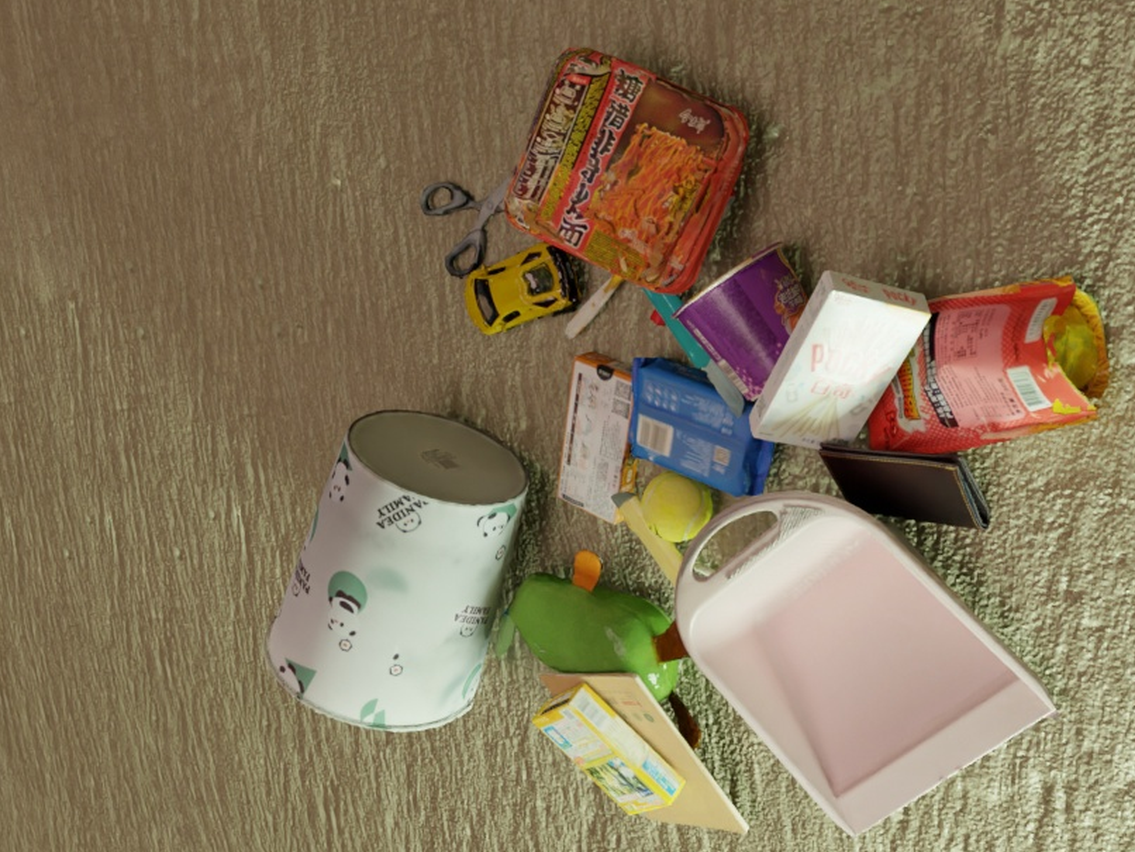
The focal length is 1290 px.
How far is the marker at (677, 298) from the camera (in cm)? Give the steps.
Edges: (730, 195), (668, 327)
Real size parallel to the image plane ~ 12.9 cm
Size in pixels = sqrt((730 - 668)**2 + (327 - 195)**2) = 146 px
Distance = focal length * real size / size in pixels = 1290 * 12.9 / 146 = 114.0 cm
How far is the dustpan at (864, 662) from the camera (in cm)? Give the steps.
Edges: (726, 509), (956, 773)
Real size parallel to the image plane ~ 28.4 cm
Size in pixels = sqrt((956 - 726)**2 + (773 - 509)**2) = 350 px
Distance = focal length * real size / size in pixels = 1290 * 28.4 / 350 = 104.7 cm
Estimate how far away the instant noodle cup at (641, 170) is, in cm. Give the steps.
Edges: (530, 130), (723, 214)
Real size parallel to the image plane ~ 17.8 cm
Size in pixels = sqrt((723 - 530)**2 + (214 - 130)**2) = 210 px
Distance = focal length * real size / size in pixels = 1290 * 17.8 / 210 = 109.3 cm
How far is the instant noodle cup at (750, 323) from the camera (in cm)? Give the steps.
Edges: (709, 357), (802, 281)
Real size parallel to the image plane ~ 9.9 cm
Size in pixels = sqrt((802 - 709)**2 + (357 - 281)**2) = 120 px
Distance = focal length * real size / size in pixels = 1290 * 9.9 / 120 = 106.4 cm
